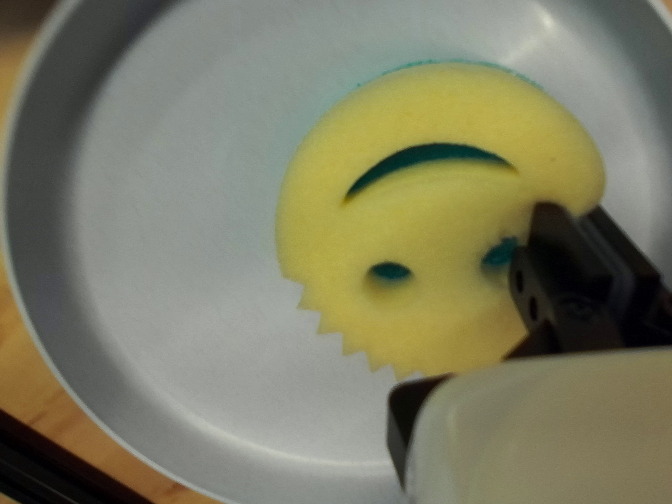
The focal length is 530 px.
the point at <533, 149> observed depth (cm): 14
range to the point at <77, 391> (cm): 21
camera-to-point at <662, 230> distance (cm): 20
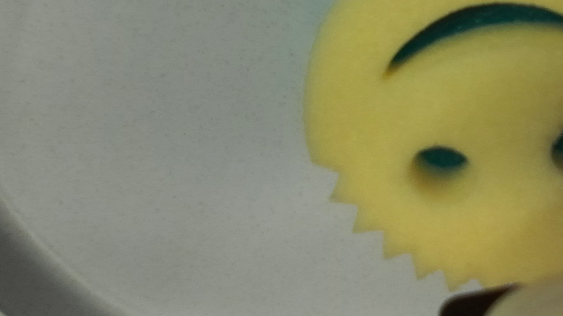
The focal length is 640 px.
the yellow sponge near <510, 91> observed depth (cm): 14
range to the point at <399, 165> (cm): 16
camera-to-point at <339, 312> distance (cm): 26
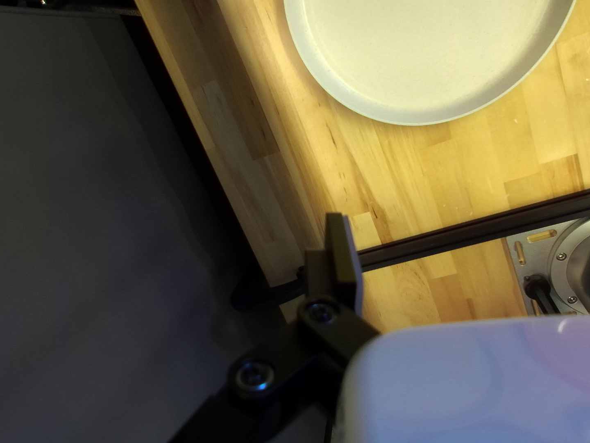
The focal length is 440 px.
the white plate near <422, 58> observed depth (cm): 43
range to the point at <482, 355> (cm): 7
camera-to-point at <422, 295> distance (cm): 52
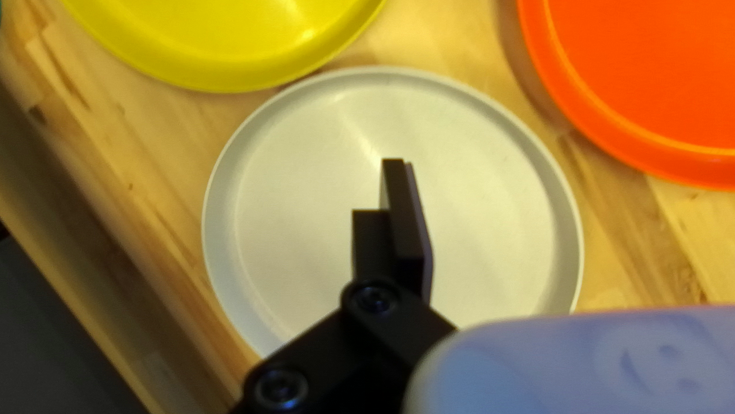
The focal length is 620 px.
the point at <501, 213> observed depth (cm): 40
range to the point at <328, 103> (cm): 39
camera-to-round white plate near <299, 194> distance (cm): 42
